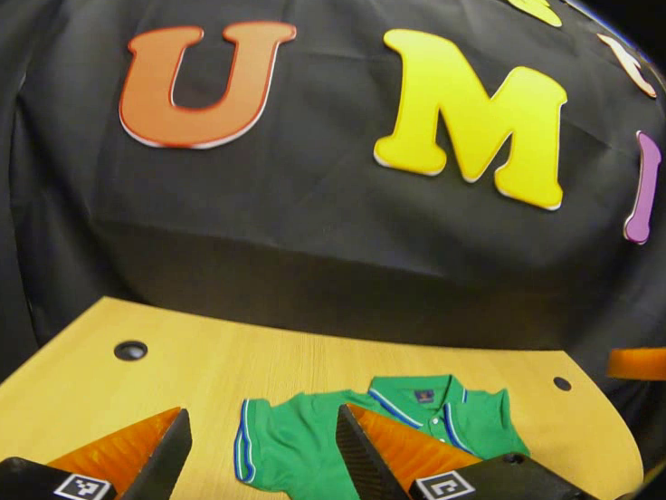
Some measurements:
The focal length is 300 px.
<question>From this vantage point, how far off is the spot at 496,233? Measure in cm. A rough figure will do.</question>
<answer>43</answer>
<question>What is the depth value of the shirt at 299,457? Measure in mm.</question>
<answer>228</answer>
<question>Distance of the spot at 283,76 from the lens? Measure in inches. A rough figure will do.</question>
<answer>13</answer>
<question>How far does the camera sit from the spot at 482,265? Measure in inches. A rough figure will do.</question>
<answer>18</answer>
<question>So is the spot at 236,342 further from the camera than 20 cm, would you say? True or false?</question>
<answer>True</answer>
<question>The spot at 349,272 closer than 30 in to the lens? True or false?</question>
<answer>True</answer>
